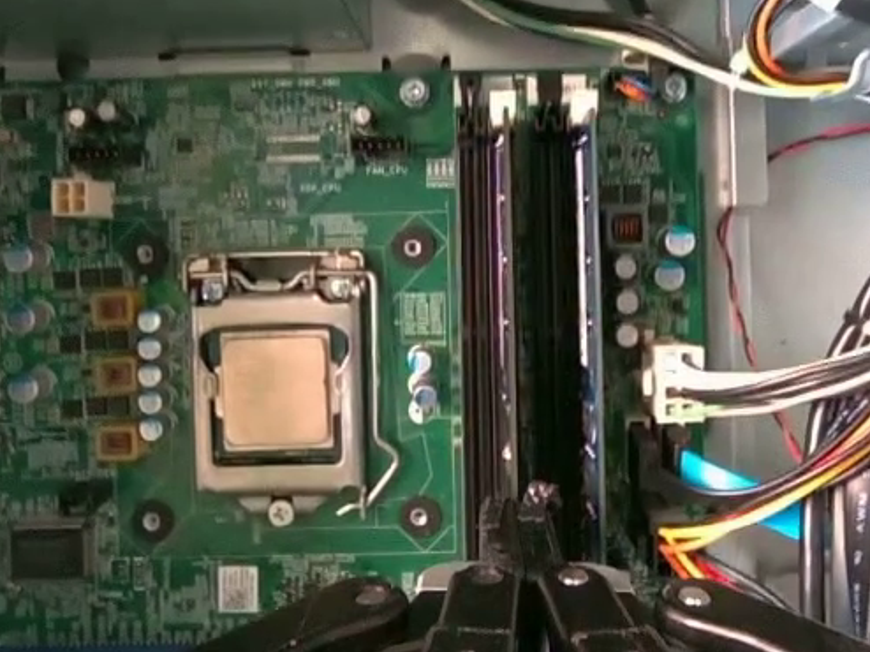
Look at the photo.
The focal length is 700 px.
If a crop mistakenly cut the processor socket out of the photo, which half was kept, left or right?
right

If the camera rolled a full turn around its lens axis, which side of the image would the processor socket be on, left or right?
left

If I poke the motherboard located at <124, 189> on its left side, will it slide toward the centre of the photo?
yes

